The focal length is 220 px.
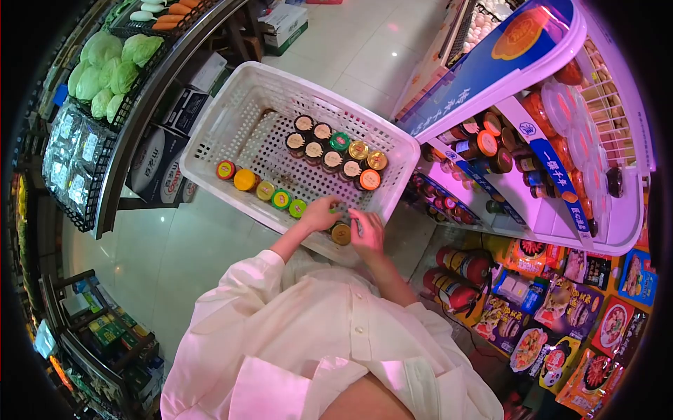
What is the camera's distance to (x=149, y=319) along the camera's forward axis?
1215 millimetres

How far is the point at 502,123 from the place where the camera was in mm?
407

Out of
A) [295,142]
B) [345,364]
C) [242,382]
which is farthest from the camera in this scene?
[295,142]

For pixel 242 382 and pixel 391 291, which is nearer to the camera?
pixel 242 382

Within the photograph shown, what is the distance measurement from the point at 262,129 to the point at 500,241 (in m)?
1.26

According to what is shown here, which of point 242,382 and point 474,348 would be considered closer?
point 242,382

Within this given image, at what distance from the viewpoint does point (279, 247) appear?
391 mm

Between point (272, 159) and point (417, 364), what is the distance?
785mm

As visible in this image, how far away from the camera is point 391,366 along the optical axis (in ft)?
0.55

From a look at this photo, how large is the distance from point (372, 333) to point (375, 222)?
27.1 centimetres

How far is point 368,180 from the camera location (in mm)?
669

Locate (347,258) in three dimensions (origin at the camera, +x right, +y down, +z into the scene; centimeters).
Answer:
(2.8, 9.6, 52.2)

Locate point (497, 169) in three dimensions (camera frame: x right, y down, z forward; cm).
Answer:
(42.3, -13.2, 43.7)

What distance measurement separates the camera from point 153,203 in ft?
2.55

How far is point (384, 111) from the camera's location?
1.24 metres

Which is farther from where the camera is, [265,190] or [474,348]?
[474,348]

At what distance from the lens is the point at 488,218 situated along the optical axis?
84.8cm

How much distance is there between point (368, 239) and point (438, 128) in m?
0.32

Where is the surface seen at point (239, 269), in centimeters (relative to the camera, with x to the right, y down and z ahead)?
(-16.6, 8.6, 34.0)

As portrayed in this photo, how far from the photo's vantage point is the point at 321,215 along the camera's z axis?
1.459 ft

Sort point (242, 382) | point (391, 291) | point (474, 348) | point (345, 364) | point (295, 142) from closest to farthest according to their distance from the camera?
1. point (242, 382)
2. point (345, 364)
3. point (391, 291)
4. point (295, 142)
5. point (474, 348)

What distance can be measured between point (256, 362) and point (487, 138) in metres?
0.59

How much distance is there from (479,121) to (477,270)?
68.9 centimetres
